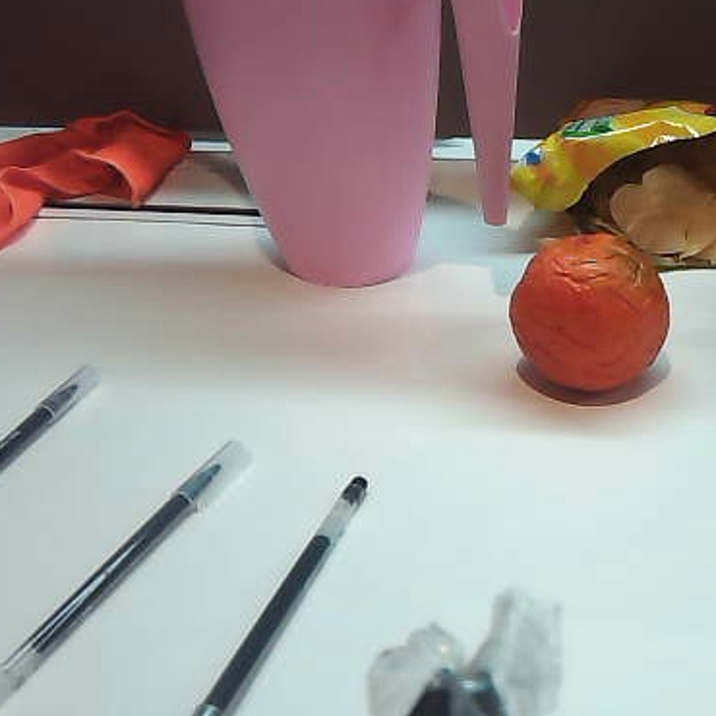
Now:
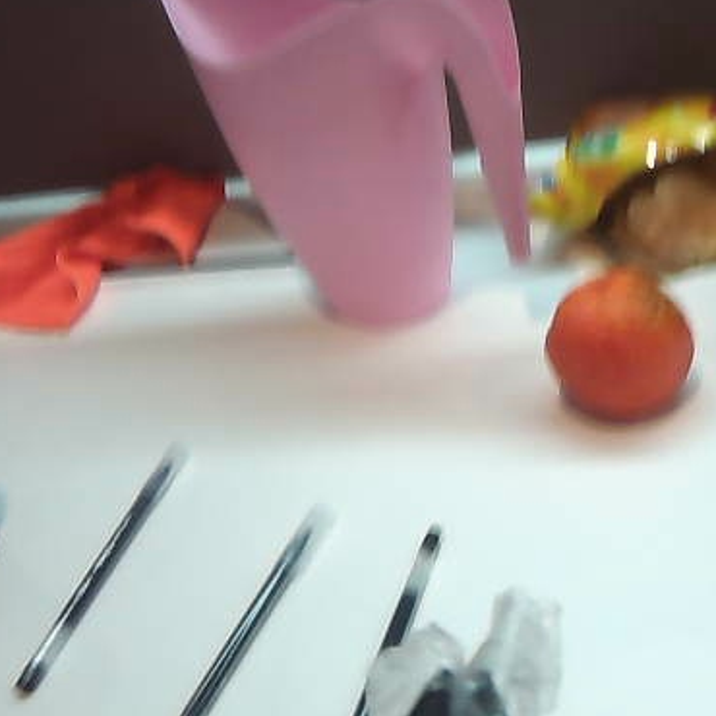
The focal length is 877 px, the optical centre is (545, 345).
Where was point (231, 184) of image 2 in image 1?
[198, 141]
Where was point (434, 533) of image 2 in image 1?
[360, 481]
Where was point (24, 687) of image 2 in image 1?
out of view
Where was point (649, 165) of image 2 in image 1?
[641, 149]
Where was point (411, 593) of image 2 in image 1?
[322, 540]
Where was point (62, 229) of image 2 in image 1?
[9, 153]
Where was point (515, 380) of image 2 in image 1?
[472, 347]
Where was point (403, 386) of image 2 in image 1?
[349, 339]
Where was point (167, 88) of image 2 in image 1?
[147, 25]
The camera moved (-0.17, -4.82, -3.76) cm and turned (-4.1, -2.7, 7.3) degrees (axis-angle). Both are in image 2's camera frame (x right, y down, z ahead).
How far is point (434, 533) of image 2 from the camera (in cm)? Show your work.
In image 1: (360, 481)
Lens distortion: small
Without the rotation = (360, 481) rotated by (4.1, 2.7, -7.3) degrees = (419, 436)
Parallax in y = 436 - 533 = -97 px
Pixels from centre = 436 - 345 = 91 px
Depth = (focal length * move down - pixels from centre * move ahead) / parallax = (877 * (-4.82) - 91 * (-3.76)) / (-97) = (-4227.14 - (-342.16)) / (-97) = -3884.98 / (-97) = 40.1 cm
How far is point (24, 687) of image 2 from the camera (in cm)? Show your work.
In image 1: out of view, so can't triangulate
Depth by eye ≈ 37.1 cm
